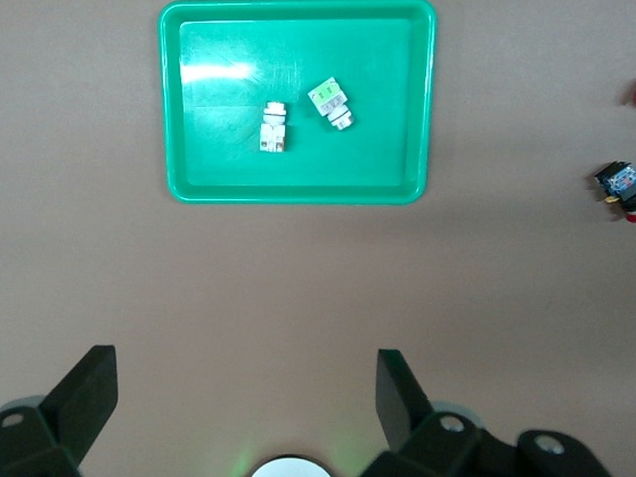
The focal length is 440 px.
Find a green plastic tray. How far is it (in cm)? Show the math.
Location: (234, 56)
Opposite edges: (164, 100), (430, 100)
Size in pixels = 430 - 164 = 266 px
Real size: about 33.4 cm
Distance from the camera = focal length * real size / size in pixels = 440 * 33.4 / 266 = 55.2 cm
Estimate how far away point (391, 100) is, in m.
0.571
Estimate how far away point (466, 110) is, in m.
0.572
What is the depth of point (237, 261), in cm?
63.2
